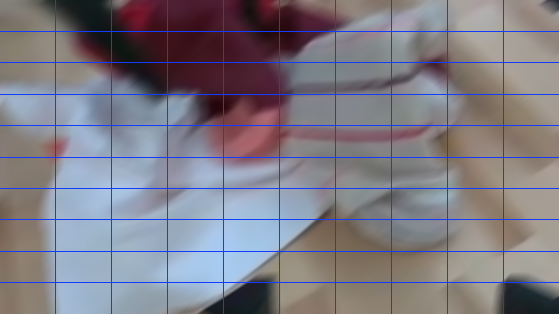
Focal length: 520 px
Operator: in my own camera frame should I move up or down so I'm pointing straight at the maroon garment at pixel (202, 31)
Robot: Up.
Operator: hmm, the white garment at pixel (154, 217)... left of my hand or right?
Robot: Left.
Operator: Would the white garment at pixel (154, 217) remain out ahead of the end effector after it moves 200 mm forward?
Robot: No.
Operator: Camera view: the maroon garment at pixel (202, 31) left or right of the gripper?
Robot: Left.
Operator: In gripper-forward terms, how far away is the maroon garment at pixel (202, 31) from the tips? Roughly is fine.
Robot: 136 mm.
